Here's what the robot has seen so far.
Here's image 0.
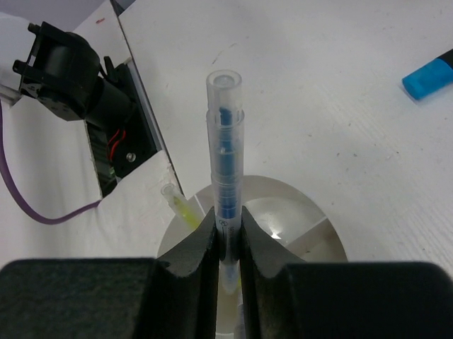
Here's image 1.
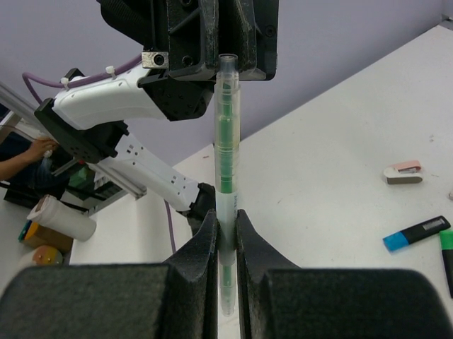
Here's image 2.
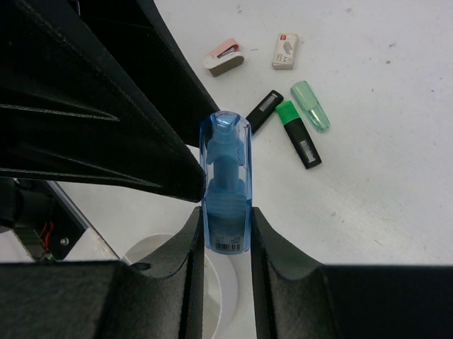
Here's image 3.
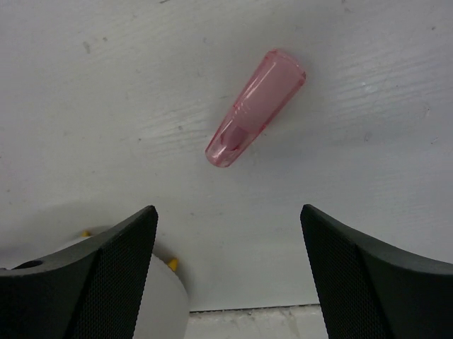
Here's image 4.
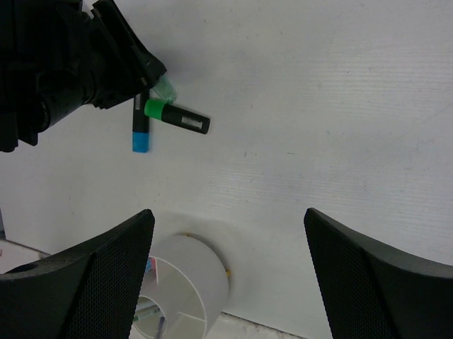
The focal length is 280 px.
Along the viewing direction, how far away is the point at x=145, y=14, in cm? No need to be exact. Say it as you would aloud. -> forty centimetres
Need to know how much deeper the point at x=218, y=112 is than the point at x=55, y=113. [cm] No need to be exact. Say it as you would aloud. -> sixteen centimetres
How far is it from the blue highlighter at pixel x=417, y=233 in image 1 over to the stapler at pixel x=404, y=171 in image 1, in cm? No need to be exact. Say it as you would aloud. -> thirteen centimetres
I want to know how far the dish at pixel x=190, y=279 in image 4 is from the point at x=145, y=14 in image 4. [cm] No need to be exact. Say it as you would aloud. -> thirty-eight centimetres
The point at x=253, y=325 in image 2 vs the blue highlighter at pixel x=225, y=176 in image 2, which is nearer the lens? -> the blue highlighter at pixel x=225, y=176 in image 2
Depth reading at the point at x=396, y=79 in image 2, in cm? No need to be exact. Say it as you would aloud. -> thirty-nine centimetres
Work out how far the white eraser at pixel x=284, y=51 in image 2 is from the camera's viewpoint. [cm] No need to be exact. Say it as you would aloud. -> forty-three centimetres
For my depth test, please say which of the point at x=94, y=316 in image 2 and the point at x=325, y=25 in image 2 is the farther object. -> the point at x=325, y=25 in image 2
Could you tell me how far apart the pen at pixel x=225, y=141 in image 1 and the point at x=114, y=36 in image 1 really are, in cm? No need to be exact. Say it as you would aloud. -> sixty-five centimetres
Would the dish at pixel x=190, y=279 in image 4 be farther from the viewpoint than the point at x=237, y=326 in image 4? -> nope
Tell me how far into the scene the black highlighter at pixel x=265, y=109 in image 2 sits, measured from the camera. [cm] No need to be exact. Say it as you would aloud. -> forty-two centimetres
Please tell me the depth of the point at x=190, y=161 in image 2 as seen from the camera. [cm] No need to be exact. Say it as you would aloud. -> eleven centimetres
